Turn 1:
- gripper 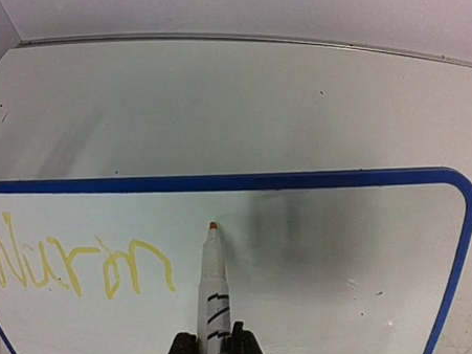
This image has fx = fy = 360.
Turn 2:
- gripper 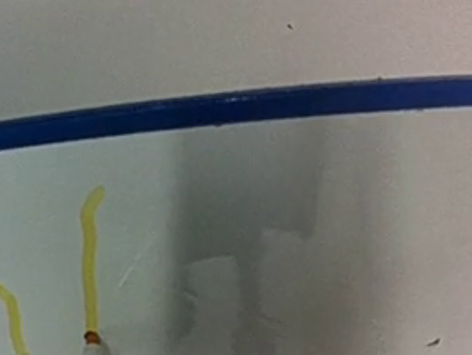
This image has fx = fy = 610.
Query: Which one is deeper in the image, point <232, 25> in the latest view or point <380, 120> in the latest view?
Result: point <232, 25> in the latest view
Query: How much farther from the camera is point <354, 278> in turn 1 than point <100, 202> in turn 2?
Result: 3.0 cm
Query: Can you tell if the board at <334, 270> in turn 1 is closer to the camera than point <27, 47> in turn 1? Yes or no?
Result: yes
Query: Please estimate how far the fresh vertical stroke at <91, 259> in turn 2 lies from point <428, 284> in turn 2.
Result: 7.8 cm
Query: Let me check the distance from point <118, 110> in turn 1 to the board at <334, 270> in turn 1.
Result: 40.0 cm
